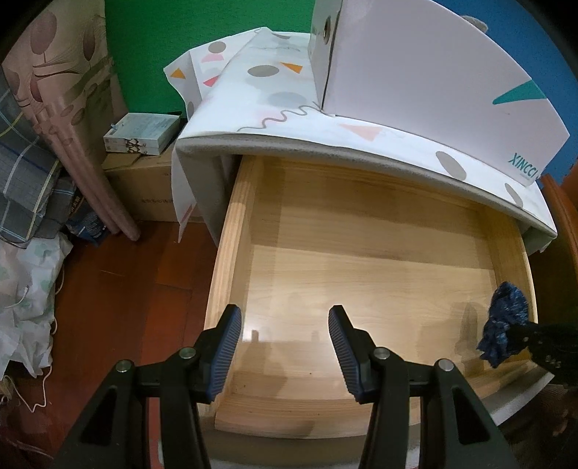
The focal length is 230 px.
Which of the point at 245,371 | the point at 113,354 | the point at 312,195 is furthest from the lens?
the point at 113,354

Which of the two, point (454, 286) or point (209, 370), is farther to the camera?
point (454, 286)

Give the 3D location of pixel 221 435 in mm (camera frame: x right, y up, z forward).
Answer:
(-44, -131, 99)

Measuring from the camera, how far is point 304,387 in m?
0.183

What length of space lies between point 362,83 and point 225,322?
0.163m

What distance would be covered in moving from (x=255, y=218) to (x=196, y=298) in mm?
369

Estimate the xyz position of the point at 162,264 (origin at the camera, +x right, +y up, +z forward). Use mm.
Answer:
(-351, -79, 554)

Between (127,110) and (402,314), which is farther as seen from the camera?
(127,110)

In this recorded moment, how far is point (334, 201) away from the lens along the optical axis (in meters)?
0.290

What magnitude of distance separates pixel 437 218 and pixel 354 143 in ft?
0.823

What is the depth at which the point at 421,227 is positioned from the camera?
286mm

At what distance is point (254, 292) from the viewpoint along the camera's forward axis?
22.5cm

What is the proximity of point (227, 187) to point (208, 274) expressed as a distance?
411 millimetres

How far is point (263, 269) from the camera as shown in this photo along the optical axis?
23.8cm

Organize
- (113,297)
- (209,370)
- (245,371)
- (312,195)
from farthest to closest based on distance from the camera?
(113,297) > (312,195) > (245,371) > (209,370)

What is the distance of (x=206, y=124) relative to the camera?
136 millimetres

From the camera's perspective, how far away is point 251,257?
242mm

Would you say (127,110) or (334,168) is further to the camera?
(127,110)

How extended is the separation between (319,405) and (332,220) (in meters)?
0.207

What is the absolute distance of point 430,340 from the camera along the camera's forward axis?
8.39 inches

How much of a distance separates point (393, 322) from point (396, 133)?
0.195m

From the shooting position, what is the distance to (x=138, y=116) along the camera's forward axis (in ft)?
1.485

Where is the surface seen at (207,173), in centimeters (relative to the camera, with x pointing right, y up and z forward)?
(-6.4, 4.9, 16.8)
